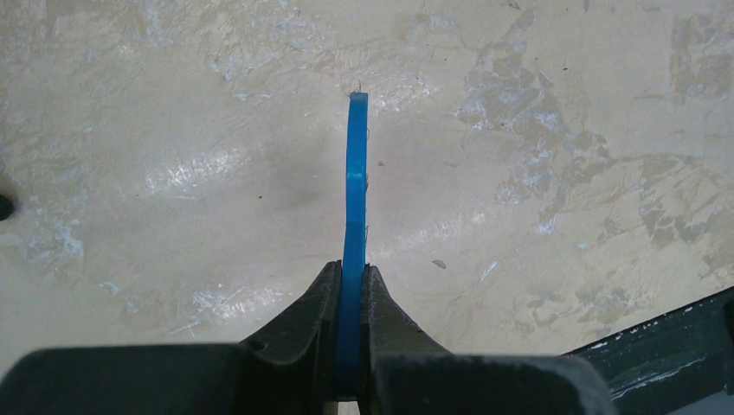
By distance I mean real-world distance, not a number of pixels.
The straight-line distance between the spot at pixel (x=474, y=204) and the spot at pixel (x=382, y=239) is 3.6 in.
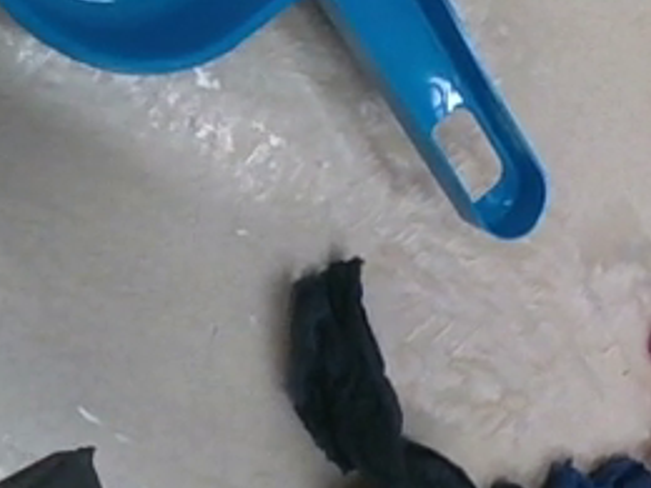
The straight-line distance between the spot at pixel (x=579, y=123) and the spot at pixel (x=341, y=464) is 4.1 in.
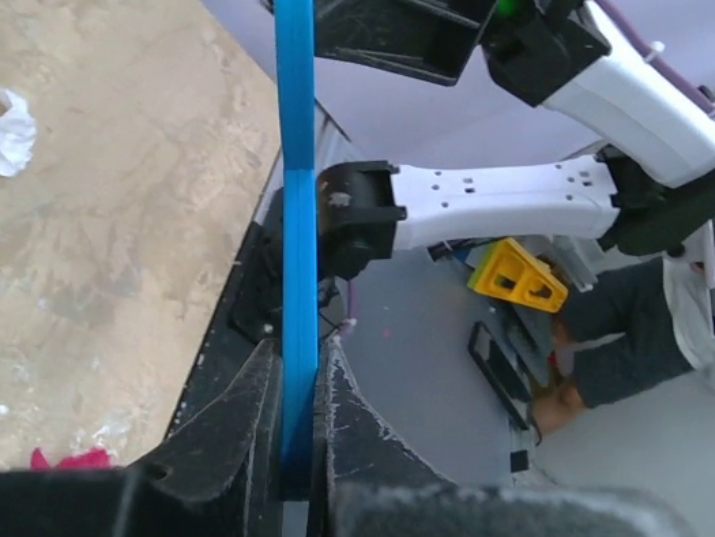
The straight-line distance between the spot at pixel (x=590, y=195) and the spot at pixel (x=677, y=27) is 12.0 in.
